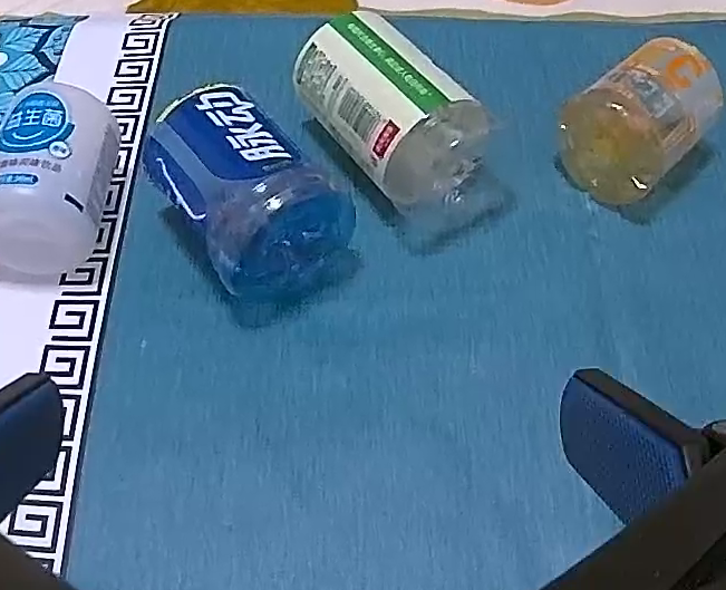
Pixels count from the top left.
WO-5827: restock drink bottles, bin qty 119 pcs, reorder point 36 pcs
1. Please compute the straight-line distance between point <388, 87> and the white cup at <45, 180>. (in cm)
approx. 15.8 cm
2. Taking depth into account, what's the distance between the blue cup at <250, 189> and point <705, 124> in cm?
approx. 23.5 cm
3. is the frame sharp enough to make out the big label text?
Yes, the large characters are readable, though the fine print is soft and grainy.
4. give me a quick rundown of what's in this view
Four bottles or bottle-like containers lie across the top of a teal cloth with a black-and-white key-pattern border on the left. Two gripper fingers with blue pads come in from the lower left and lower right, and nothing is between them.
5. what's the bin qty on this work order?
The bin quantity is 119 pcs.
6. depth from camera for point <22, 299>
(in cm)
approx. 36.9 cm
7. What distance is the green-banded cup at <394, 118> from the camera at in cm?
approx. 36.4 cm
